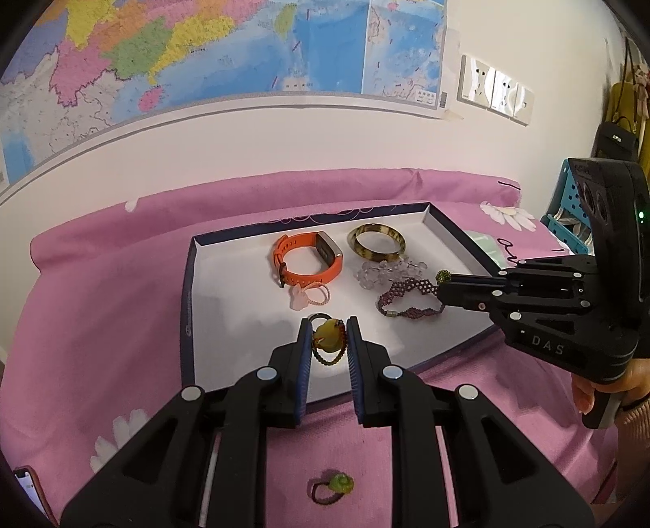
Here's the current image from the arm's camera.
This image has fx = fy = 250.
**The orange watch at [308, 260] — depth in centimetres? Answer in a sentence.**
Relative to the camera, the orange watch at [308, 260] sits at a depth of 25.2 cm.

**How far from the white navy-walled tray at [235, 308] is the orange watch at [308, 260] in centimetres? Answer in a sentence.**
The distance of the orange watch at [308, 260] from the white navy-walled tray at [235, 308] is about 8.8 cm.

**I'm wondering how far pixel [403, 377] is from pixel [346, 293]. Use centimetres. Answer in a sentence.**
The straight-line distance between pixel [346, 293] and pixel [403, 377] is 15.4 cm.

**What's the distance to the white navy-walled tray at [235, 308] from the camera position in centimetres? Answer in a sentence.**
The white navy-walled tray at [235, 308] appears at a camera distance of 20.3 cm.

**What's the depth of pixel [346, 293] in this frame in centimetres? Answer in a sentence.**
The z-distance from the camera to pixel [346, 293] is 22.5 cm.

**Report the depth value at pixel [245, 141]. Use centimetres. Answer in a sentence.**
The camera is separated from pixel [245, 141] by 28.4 cm.

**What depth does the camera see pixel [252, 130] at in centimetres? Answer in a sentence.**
The camera is separated from pixel [252, 130] by 27.7 cm.

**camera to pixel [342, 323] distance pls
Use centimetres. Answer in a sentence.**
Seen from the camera, pixel [342, 323] lies at a depth of 12.2 cm.

